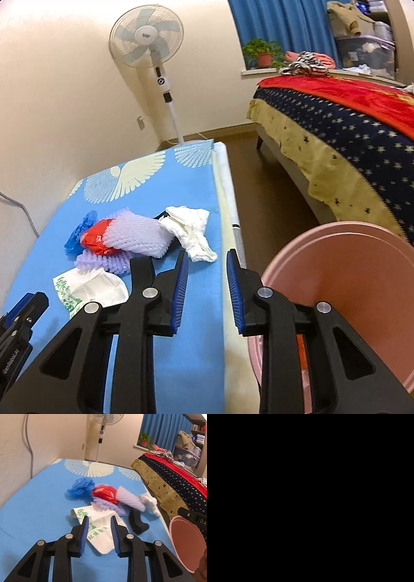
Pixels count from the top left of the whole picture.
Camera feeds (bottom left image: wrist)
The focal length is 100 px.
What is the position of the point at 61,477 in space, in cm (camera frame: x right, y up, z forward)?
(-16.1, 7.7, 33.5)

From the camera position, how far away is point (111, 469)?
19.01 inches

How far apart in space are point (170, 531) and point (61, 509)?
312mm

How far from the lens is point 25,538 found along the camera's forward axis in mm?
125

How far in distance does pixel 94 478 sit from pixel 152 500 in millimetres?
239

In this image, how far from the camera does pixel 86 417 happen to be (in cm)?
81.7

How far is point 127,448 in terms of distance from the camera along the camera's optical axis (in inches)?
53.53

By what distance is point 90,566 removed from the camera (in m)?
0.13

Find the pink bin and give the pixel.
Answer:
[186, 542]

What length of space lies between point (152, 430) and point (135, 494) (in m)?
2.26

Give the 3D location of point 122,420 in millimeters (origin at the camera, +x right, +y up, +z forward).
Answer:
(303, 1166, 1074)

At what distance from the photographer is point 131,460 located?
1.49 meters

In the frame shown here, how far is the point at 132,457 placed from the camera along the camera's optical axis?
4.771 ft

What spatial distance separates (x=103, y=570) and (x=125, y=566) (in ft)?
0.14

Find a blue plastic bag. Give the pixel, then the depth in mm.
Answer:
(79, 488), 248 mm

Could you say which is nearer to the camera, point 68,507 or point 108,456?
point 68,507

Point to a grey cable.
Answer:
(27, 437)

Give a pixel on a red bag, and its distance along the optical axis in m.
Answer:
(104,492), 0.229 m

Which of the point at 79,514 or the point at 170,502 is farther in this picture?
the point at 170,502

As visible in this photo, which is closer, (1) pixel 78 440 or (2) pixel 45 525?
(2) pixel 45 525

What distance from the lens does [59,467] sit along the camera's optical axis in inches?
15.84
